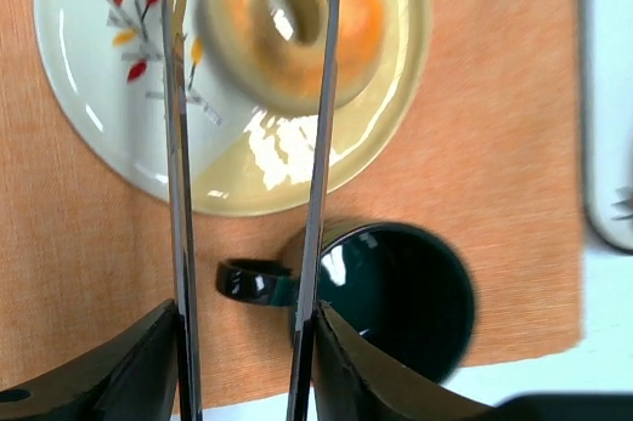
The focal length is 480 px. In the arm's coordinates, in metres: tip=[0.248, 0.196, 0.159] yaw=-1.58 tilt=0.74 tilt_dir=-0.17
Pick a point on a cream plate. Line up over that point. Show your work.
Cream plate: at (97, 13)
Going straight down, the gripper lands at: (228, 267)
Error right in the picture ≈ -0.064 m
Error up in the picture ≈ 0.126 m
Picture right, in the arm's axes = (cos(yaw), sin(yaw)) = (cos(-1.58), sin(-1.58)) = (-0.009, -1.000)
Picture up, in the arm's axes = (-sin(yaw), cos(yaw)) = (1.000, -0.009)
Move = error right * picture right + error up * picture up = -0.064 * (-0.009, -1.000) + 0.126 * (1.000, -0.009) = (0.127, 0.063) m
Target = tip + move = (0.248, 0.196) + (0.127, 0.063) = (0.375, 0.259) m
Distance to move = sqrt(0.127^2 + 0.063^2) = 0.142 m
Lined up to begin with (within 0.02 m)? 0.142 >= 0.02, so no
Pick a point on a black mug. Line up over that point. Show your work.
Black mug: at (394, 280)
Going straight down, the gripper lands at: (228, 267)
Error right in the picture ≈ 0.104 m
Error up in the picture ≈ -0.018 m
Picture right, in the arm's axes = (cos(yaw), sin(yaw)) = (cos(-1.58), sin(-1.58)) = (-0.009, -1.000)
Picture up, in the arm's axes = (-sin(yaw), cos(yaw)) = (1.000, -0.009)
Move = error right * picture right + error up * picture up = 0.104 * (-0.009, -1.000) + (-0.018) * (1.000, -0.009) = (-0.019, -0.104) m
Target = tip + move = (0.248, 0.196) + (-0.019, -0.104) = (0.229, 0.092) m
Distance to move = sqrt((-0.019)^2 + (-0.104)^2) = 0.106 m
Lined up to begin with (within 0.02 m)? 0.106 >= 0.02, so no
